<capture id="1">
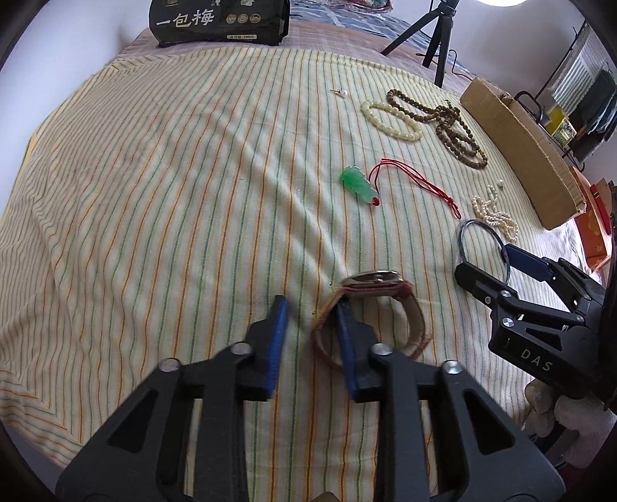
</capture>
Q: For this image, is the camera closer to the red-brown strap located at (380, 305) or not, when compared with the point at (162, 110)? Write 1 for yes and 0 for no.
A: 1
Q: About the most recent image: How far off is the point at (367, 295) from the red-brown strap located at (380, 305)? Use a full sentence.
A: From the red-brown strap located at (380, 305) to the point at (367, 295) it is 2.1 cm.
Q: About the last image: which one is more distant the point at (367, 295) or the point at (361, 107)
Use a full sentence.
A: Comparing how far the point at (367, 295) and the point at (361, 107) are from the camera, the farther is the point at (361, 107).
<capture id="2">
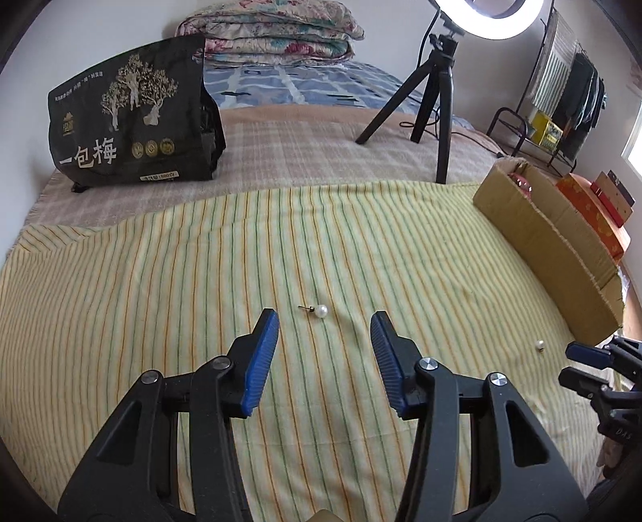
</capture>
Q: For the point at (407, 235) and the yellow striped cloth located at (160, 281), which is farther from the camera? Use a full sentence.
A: Of the two, the point at (407, 235) and the yellow striped cloth located at (160, 281), the farther is the point at (407, 235).
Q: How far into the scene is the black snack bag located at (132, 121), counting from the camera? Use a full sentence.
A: The black snack bag located at (132, 121) appears at a camera distance of 16.0 cm.
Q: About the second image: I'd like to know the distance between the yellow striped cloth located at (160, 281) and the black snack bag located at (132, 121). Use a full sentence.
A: From the yellow striped cloth located at (160, 281) to the black snack bag located at (132, 121) it is 16.3 cm.
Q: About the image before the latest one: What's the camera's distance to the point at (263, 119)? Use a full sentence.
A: The estimated depth of the point at (263, 119) from the camera is 17.3 cm.
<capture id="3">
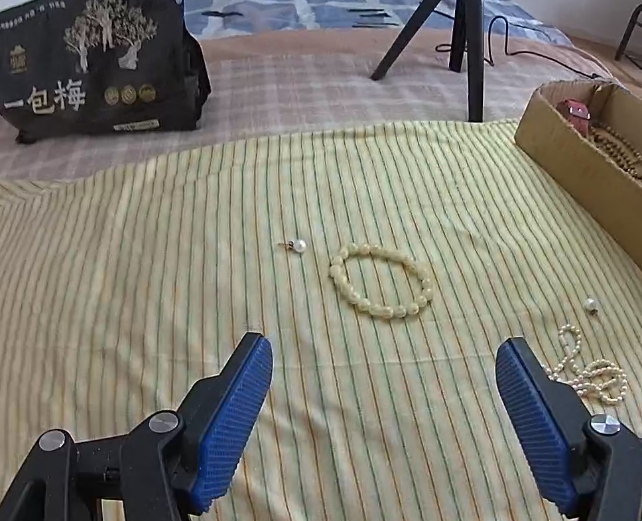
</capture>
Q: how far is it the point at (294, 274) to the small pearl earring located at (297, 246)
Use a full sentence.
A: A straight line from the point at (294, 274) to the small pearl earring located at (297, 246) would be 2.1 cm long.
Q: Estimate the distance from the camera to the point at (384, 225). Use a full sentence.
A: The point at (384, 225) lies at roughly 28.6 cm from the camera.
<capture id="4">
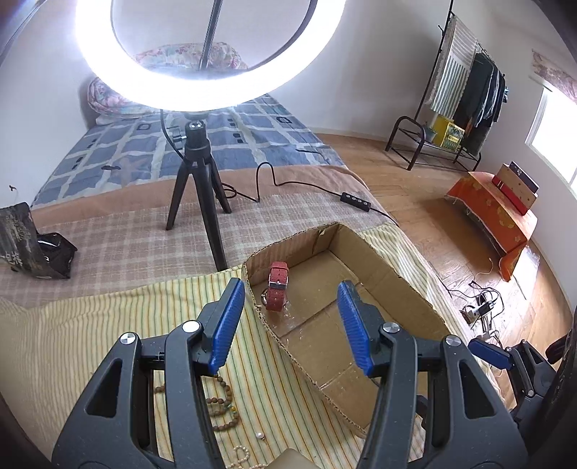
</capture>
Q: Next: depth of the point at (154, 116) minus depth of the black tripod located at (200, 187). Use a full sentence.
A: Measured from the camera, the point at (154, 116) sits behind the black tripod located at (200, 187) by 49.9 cm.
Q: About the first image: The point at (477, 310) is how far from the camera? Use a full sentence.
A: The point at (477, 310) lies at roughly 13.8 cm from the camera.
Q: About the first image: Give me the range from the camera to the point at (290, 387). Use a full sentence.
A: From the lens, the point at (290, 387) is about 10.4 cm away.
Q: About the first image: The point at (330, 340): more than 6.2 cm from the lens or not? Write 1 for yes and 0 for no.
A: 1
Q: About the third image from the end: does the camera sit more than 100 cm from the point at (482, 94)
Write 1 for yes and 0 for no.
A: 1
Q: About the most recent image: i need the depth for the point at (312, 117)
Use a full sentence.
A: Relative to the camera, the point at (312, 117) sits at a depth of 161.1 cm.
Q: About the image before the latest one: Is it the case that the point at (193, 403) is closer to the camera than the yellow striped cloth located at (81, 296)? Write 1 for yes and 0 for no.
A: 1
